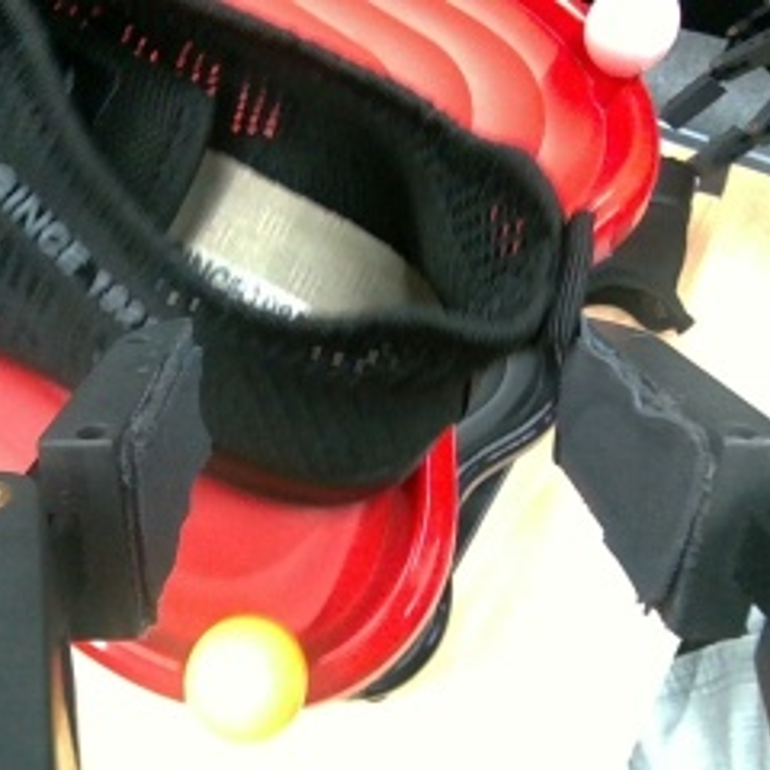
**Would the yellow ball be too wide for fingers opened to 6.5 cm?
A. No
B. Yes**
A. No

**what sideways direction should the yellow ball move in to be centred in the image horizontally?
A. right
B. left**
A. right

